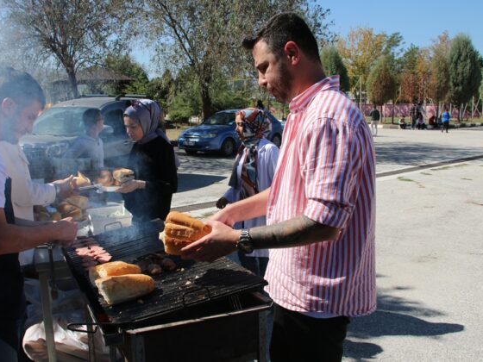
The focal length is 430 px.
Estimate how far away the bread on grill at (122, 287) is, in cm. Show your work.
Opposite edges: (99, 293), (154, 280)
Actual size ≈ 27.0 cm
Size in the image = √((154 - 99)² + (293 - 280)²) = 57 px
Depth = focal length × actual size / size in the image = 430 × 27.0 / 57 = 203.7 cm
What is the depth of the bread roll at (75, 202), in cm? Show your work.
Opposite edges: (63, 199), (87, 206)
Actual size ≈ 22.9 cm
Size in the image = √((87 - 63)² + (206 - 199)²) = 25 px
Depth = focal length × actual size / size in the image = 430 × 22.9 / 25 = 393.9 cm
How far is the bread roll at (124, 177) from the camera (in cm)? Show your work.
Opposite edges: (112, 176), (134, 176)
Actual size ≈ 20.3 cm
Size in the image = 134 - 112 = 22 px
Depth = focal length × actual size / size in the image = 430 × 20.3 / 22 = 396.8 cm
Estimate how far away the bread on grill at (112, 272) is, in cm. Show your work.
Opposite edges: (89, 276), (139, 266)
Actual size ≈ 27.5 cm
Size in the image = √((139 - 89)² + (276 - 266)²) = 51 px
Depth = focal length × actual size / size in the image = 430 × 27.5 / 51 = 231.9 cm
